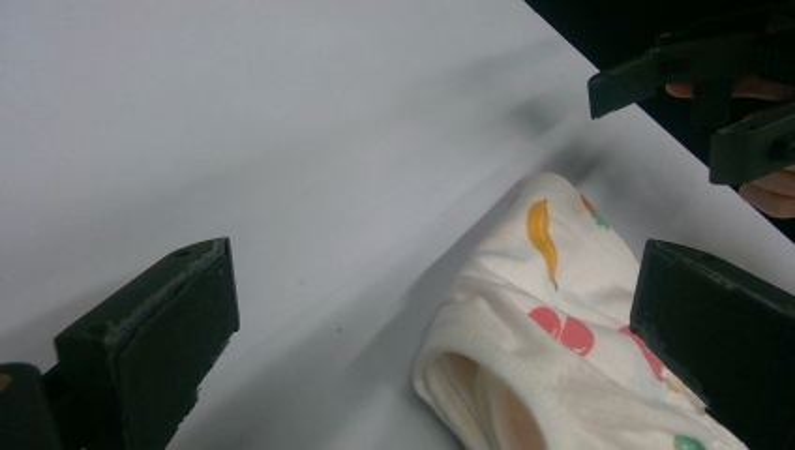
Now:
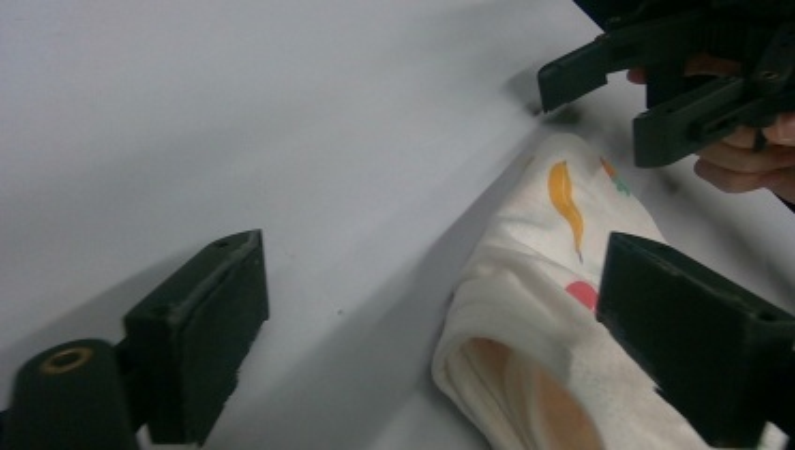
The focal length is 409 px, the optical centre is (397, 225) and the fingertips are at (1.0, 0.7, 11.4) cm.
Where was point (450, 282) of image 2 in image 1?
[435, 306]
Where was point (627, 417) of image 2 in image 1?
[570, 421]
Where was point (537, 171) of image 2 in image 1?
[518, 209]
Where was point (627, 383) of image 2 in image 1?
[571, 393]
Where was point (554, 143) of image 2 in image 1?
[538, 183]
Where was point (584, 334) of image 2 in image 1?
[538, 352]
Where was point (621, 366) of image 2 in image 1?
[569, 379]
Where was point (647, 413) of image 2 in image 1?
[589, 417]
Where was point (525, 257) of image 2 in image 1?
[495, 286]
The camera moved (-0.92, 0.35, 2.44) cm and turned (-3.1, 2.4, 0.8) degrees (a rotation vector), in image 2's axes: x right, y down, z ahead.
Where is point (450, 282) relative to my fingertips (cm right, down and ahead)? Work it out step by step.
In image 1: (435, 306)
Lens distortion: small
Corrected for the turn = (435, 306) rotated by (3.1, -2.4, -0.8) degrees = (418, 283)
Disparity in x = 418 − 450 = -32 px
Pixels from centre = 418 − 397 = 21 px
Depth = (focal length × move right − pixels from centre × move ahead) ÷ disparity = (409 × (-0.92) − 21 × 2.44) ÷ (-32) = (-376.28 − 51.24) ÷ (-32) = -427.52 ÷ (-32) = 13.4 cm
Right of the camera = (x − centre x) × depth ÷ focal length = (450 − 397) × 13.4 ÷ 409 = 1.7 cm
Down from the camera = (y − centre y) × depth ÷ focal length = (282 − 225) × 13.4 ÷ 409 = 1.9 cm
From the fingertips = (right, down, depth) − fingertips = (1.7, 1.9, 13.4) − (1.0, 0.7, 11.4) = (0.7, 1.2, 2.0) cm
Would the fingertips close on that exact spot? no
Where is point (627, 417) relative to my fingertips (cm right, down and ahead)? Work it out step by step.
In image 1: (570, 421)
Lens distortion: small
Corrected for the turn = (570, 421) rotated by (3.1, -2.4, -0.8) degrees = (549, 389)
Disparity in x = 549 − 627 = -78 px
Pixels from centre = 549 − 397 = 152 px
Depth = (focal length × move right − pixels from centre × move ahead) ÷ disparity = (409 × (-0.92) − 152 × 2.44) ÷ (-78) = (-376.28 − 370.88) ÷ (-78) = -747.16 ÷ (-78) = 9.6 cm
Right of the camera = (x − centre x) × depth ÷ focal length = (627 − 397) × 9.6 ÷ 409 = 5.4 cm
Down from the camera = (y − centre y) × depth ÷ focal length = (417 − 225) × 9.6 ÷ 409 = 4.5 cm
From the fingertips = (right, down, depth) − fingertips = (5.4, 4.5, 9.6) − (1.0, 0.7, 11.4) = (4.4, 3.8, -1.8) cm
Would the fingertips close on that exact spot? no
